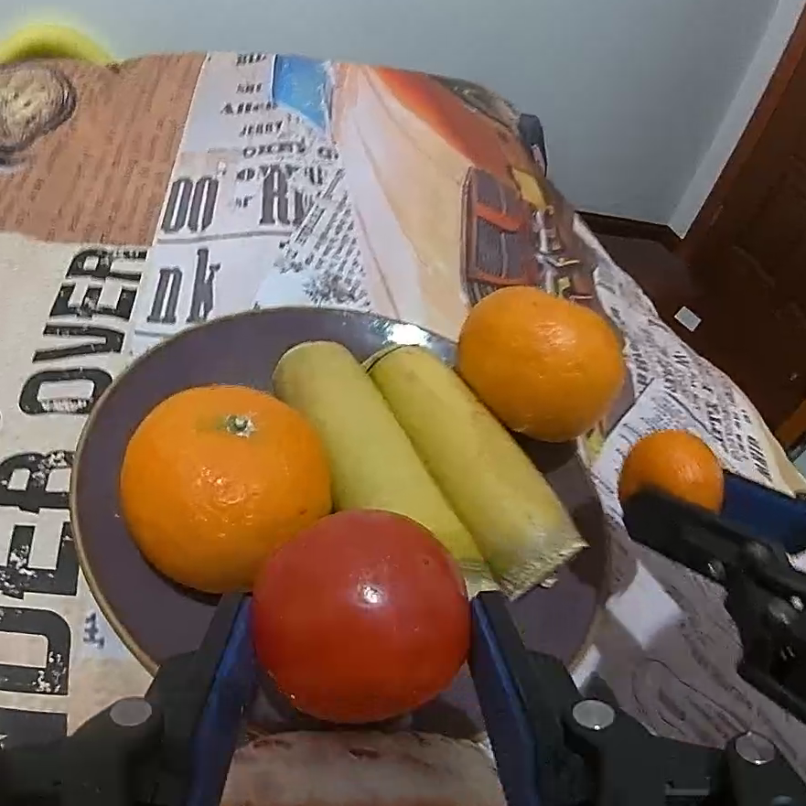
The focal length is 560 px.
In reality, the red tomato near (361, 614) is 4 centimetres wide.
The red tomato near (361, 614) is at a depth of 10 centimetres.
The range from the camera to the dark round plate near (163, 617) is 15 centimetres.
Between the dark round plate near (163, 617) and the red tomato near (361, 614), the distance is 7 centimetres.
